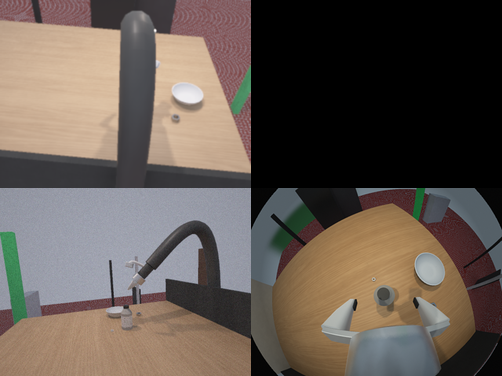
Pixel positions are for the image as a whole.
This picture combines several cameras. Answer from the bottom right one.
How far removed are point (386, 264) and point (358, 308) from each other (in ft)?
0.70

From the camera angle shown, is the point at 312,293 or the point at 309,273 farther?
the point at 309,273

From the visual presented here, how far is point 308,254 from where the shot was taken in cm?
45.9

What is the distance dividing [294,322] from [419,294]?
77.5cm

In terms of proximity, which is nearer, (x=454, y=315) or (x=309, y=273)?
(x=454, y=315)

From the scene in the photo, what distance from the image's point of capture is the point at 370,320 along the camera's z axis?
298 millimetres

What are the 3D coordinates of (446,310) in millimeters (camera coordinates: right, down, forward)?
(301, 123, 258)

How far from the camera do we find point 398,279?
1.064ft

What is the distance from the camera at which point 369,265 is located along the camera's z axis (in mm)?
357

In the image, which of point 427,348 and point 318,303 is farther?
point 318,303

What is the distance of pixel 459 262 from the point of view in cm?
112.4

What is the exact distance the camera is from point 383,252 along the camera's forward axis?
365 millimetres

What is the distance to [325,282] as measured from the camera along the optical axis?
1.214ft

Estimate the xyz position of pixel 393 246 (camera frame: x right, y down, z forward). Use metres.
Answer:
(0.078, -0.166, 0.367)

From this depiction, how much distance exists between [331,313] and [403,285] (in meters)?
0.34

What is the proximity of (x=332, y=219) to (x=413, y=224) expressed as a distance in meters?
1.84

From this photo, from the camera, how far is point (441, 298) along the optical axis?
276 mm
